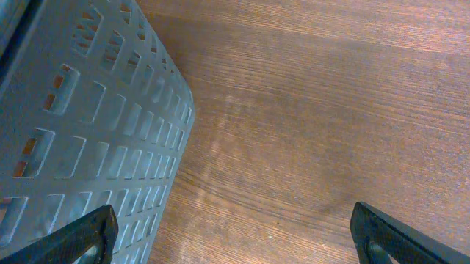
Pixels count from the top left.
How far left or right should I steer the arm to line up with the grey slotted basket @ <97, 103>? Report lengths in cm. Reply in plain English.
Answer: Close to 9.1 cm left.
how far ahead along the gripper direction is the grey slotted basket @ <97, 103>
Report lengths in cm. Reply in plain English.
Answer: About 7.8 cm, forward only.
